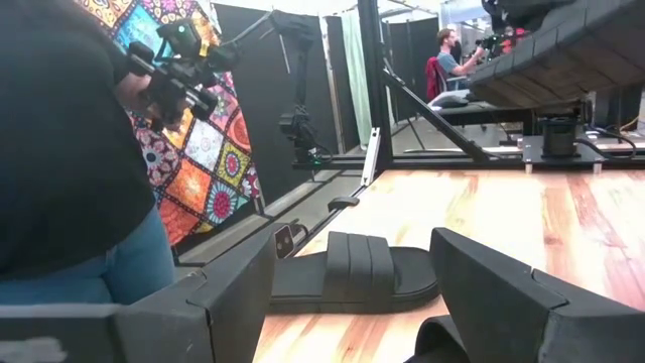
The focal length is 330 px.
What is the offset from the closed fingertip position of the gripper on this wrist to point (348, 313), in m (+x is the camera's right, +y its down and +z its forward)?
(0.016, 0.126, 0.255)

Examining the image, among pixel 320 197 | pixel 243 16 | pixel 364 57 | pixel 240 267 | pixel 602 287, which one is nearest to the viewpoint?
pixel 240 267

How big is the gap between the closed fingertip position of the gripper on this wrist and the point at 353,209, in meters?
0.522

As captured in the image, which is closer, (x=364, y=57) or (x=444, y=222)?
(x=444, y=222)

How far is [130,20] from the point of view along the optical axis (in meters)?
1.974

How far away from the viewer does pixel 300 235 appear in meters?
0.524

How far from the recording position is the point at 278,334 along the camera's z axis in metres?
0.349

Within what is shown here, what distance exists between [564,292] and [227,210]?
2689 millimetres

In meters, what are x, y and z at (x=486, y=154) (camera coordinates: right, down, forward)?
(0.355, -0.062, 0.715)

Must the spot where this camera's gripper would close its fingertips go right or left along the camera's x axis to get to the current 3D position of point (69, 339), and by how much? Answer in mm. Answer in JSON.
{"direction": "left", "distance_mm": 39}

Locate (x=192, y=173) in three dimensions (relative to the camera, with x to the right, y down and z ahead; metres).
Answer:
(-0.974, -0.067, 2.426)

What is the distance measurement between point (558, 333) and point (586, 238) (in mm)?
466

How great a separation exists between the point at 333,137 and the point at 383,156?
2782 mm

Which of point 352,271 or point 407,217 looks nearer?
point 352,271

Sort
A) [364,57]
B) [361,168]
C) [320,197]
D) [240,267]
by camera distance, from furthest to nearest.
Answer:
[320,197]
[361,168]
[364,57]
[240,267]

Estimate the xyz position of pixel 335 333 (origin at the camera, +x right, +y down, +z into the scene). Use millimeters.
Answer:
(11, 155, 336)

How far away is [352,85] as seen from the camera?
11.587 feet

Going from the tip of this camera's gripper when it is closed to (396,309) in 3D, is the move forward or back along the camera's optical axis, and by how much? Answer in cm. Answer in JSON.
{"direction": "forward", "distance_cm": 24.2}

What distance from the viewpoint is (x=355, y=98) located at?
140.57 inches

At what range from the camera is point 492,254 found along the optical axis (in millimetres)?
83

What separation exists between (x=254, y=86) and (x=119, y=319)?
289.4cm

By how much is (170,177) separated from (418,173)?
202.0 cm

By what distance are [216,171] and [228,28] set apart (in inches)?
43.47

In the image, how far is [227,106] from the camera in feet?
8.462

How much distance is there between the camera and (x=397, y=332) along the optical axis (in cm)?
32.3

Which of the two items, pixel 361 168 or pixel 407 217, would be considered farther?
pixel 361 168

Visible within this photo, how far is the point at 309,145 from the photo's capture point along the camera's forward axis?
956mm
